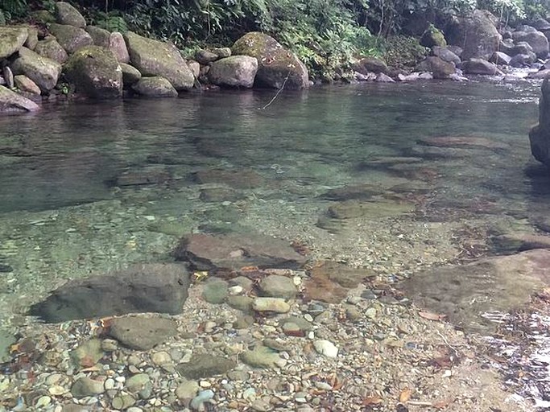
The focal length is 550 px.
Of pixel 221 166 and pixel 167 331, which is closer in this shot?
pixel 167 331

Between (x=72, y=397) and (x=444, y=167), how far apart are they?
5.38 meters

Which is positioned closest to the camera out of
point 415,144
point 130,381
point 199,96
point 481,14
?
point 130,381

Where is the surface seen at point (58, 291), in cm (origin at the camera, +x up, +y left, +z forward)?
(-52, 132, 335)

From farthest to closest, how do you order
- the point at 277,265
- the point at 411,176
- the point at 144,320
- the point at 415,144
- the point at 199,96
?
the point at 199,96
the point at 415,144
the point at 411,176
the point at 277,265
the point at 144,320

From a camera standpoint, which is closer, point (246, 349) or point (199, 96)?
point (246, 349)

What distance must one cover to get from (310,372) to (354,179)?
3.71 metres

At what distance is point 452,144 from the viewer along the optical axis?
315 inches

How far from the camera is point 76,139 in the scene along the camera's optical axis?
7441 millimetres

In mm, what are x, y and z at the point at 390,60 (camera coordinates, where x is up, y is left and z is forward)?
(5577, -4449, 21016)

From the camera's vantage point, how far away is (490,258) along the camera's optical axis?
3.84 metres

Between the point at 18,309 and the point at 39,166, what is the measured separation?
10.8ft

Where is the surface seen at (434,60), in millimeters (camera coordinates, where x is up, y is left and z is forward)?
(5278, -5790, 19891)

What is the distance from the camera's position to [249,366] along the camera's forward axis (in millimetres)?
2682

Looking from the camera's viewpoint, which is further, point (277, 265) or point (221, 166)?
point (221, 166)

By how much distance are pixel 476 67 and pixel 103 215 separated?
19.0m

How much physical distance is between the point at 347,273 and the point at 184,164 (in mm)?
3298

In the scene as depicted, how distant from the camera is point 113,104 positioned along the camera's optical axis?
10570 mm

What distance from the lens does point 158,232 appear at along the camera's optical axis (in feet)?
14.4

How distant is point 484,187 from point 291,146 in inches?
110

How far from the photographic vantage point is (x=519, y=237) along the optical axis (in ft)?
14.3

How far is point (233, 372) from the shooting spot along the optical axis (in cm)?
263

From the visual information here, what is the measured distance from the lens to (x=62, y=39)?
11.6 meters
